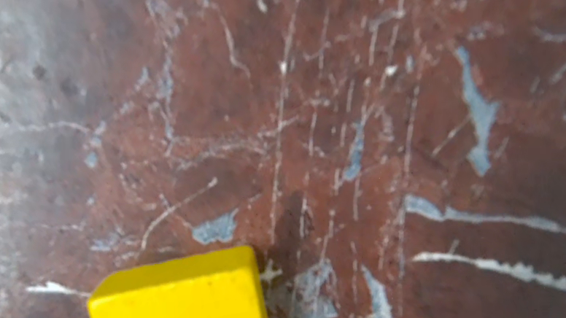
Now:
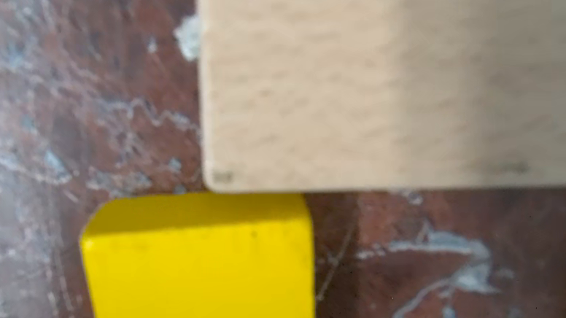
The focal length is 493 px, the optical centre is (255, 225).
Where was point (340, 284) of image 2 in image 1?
out of view
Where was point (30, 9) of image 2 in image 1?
out of view
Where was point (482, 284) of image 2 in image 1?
out of view
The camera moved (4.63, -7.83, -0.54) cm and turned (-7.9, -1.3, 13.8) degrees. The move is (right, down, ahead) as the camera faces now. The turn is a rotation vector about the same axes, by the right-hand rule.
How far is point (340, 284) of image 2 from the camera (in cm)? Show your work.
Match in image 1: out of view, so can't triangulate
Depth by eye ≈ 8.2 cm
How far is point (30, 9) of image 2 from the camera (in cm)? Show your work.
Match in image 1: out of view, so can't triangulate
Depth by eye ≈ 6.5 cm
